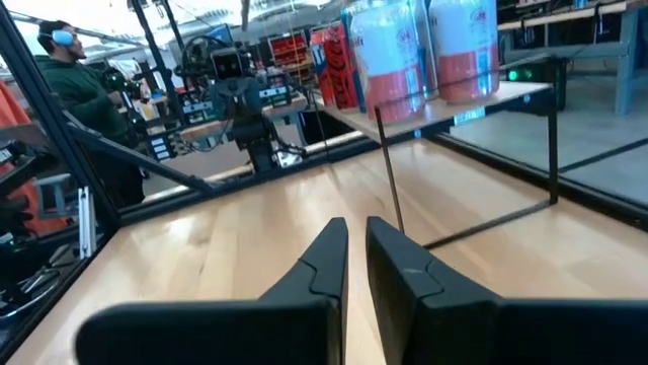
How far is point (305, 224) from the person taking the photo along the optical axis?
20.52 inches

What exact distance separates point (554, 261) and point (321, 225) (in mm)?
294

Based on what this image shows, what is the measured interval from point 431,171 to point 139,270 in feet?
1.675

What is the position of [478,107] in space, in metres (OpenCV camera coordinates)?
(0.161, -0.077, 0.342)

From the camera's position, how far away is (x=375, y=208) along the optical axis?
0.509 metres

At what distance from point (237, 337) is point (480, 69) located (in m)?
0.378

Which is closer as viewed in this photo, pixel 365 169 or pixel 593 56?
pixel 365 169

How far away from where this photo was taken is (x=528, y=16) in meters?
3.556

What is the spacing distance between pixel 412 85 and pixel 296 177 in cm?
42.9

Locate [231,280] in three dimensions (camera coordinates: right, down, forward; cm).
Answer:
(-12.0, 12.8, 43.0)

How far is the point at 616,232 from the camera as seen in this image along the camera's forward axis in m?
0.331

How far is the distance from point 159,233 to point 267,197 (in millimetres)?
221

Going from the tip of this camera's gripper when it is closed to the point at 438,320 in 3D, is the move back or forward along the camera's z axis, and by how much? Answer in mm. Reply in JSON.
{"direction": "back", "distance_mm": 54}

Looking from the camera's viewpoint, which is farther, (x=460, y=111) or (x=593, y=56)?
(x=593, y=56)

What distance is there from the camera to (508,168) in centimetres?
49.8

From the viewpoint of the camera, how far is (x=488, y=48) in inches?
13.37

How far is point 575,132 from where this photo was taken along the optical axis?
8.628 feet

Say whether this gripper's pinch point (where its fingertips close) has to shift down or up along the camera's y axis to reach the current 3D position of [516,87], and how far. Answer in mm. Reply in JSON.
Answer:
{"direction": "up", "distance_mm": 123}

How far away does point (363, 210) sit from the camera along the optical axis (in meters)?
0.514

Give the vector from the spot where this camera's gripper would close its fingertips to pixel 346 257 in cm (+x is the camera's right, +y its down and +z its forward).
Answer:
(-0.5, 0.0, -2.8)

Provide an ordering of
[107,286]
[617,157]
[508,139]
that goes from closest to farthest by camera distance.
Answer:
[107,286] < [617,157] < [508,139]

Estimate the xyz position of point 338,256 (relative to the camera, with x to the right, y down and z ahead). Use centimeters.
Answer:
(0.4, 1.7, 7.7)

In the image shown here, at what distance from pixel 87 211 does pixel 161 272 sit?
29.4 cm

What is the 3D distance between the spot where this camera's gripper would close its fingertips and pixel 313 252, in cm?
3.3

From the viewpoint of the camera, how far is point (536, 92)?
34.9 cm

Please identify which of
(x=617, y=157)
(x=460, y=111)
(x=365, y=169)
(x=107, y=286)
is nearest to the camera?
(x=460, y=111)

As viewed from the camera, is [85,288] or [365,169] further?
[365,169]
